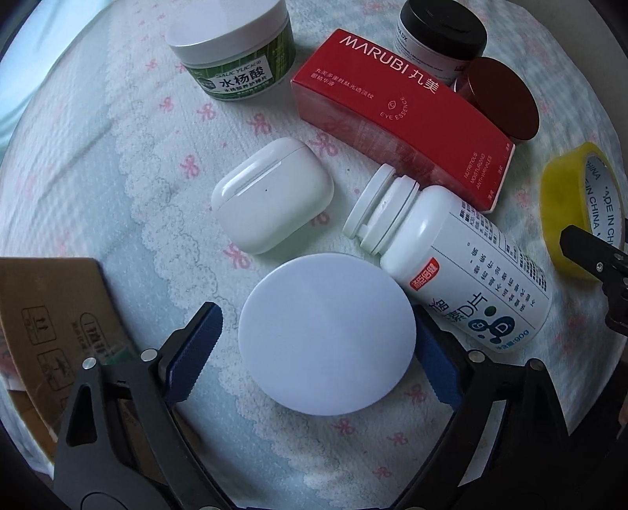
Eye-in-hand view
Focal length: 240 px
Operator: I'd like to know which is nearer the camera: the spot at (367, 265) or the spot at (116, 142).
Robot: spot at (367, 265)
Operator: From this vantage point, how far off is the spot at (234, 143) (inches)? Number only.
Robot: 4.9
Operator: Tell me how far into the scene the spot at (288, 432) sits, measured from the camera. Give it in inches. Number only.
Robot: 4.6
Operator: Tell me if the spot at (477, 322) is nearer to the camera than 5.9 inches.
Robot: Yes.
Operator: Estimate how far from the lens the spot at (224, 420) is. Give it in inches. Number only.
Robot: 4.7
